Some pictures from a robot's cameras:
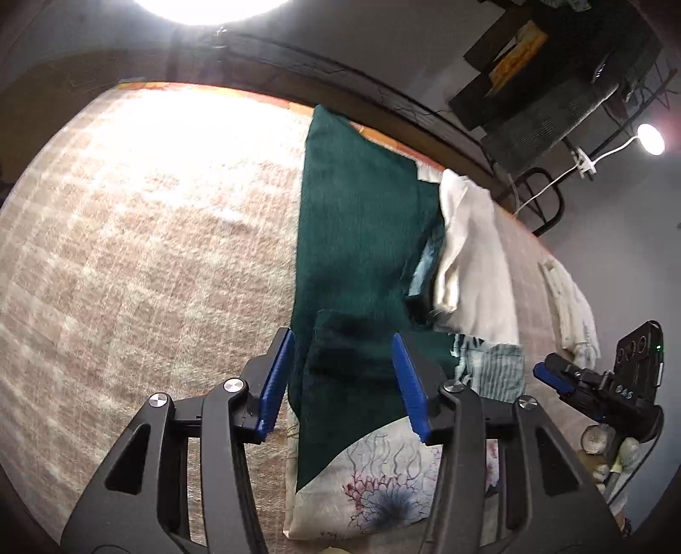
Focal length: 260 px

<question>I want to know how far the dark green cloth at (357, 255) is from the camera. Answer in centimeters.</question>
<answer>21.0 cm</answer>
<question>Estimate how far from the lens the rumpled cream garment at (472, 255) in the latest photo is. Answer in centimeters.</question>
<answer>29.4 cm</answer>
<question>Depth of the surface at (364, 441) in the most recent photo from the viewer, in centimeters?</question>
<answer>14.3 cm</answer>
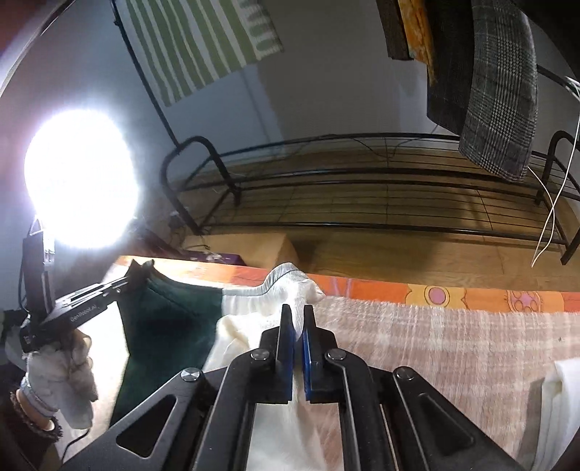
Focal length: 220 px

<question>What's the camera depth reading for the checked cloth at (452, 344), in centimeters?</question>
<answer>13.7 cm</answer>
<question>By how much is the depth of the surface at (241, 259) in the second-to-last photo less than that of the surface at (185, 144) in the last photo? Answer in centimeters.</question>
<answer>55.8 cm</answer>
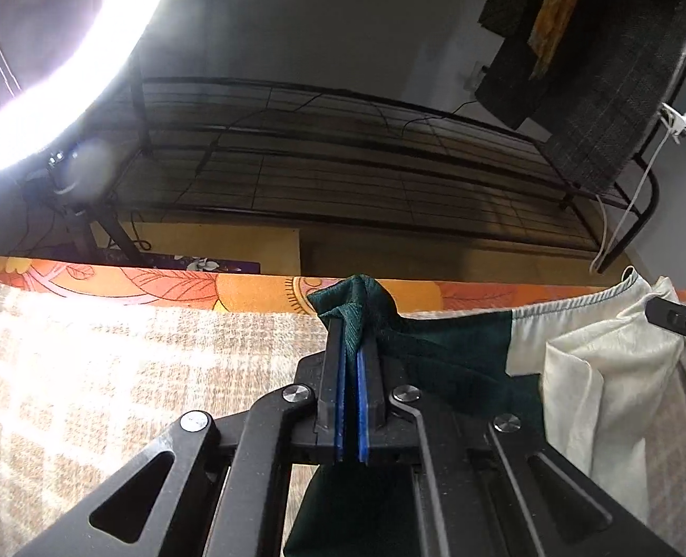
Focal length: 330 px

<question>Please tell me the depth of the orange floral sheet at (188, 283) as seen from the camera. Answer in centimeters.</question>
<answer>20.6 cm</answer>
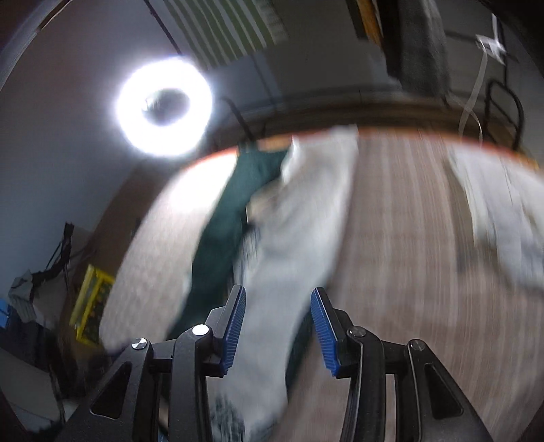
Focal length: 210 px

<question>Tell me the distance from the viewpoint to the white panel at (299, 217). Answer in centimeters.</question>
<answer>32.4 cm</answer>
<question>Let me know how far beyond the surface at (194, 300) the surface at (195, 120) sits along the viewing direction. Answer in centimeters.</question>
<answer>22.2 cm</answer>
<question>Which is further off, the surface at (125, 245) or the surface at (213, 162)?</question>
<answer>the surface at (125, 245)</answer>
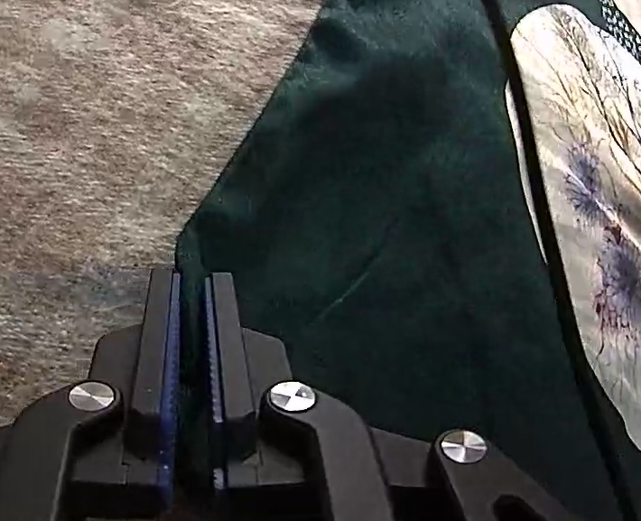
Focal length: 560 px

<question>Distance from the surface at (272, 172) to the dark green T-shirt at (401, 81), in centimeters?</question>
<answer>6.6 cm</answer>
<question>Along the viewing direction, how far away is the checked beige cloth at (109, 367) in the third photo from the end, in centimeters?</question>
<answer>15.8 cm</answer>
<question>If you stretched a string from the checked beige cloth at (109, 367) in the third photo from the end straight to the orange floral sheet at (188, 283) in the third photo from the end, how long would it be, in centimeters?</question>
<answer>8.1 cm</answer>
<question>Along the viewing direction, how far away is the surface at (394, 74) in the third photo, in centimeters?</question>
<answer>96.5 cm</answer>
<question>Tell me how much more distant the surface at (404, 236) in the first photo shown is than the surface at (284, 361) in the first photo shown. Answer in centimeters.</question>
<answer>14.0 cm</answer>
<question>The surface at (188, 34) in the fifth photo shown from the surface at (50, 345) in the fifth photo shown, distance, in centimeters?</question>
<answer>9.9 cm</answer>
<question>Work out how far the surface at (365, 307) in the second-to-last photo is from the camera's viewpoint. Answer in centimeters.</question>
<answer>21.3 cm</answer>
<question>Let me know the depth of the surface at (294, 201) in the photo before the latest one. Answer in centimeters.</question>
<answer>34.6 cm</answer>
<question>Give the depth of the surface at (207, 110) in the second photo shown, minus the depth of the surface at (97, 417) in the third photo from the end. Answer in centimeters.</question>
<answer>91.3 cm</answer>
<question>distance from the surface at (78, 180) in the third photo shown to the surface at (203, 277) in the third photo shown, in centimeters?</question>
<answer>13.3 cm</answer>
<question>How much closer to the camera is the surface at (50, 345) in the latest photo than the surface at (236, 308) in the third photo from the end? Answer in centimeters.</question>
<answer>9.2 cm</answer>
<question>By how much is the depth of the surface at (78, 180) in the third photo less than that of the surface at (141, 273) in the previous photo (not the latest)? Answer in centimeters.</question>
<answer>25.6 cm</answer>
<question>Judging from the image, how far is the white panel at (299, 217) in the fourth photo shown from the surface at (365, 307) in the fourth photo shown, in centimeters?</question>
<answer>16.9 cm</answer>
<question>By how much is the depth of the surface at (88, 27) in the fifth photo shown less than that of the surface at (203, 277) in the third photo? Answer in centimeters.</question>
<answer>7.7 cm</answer>
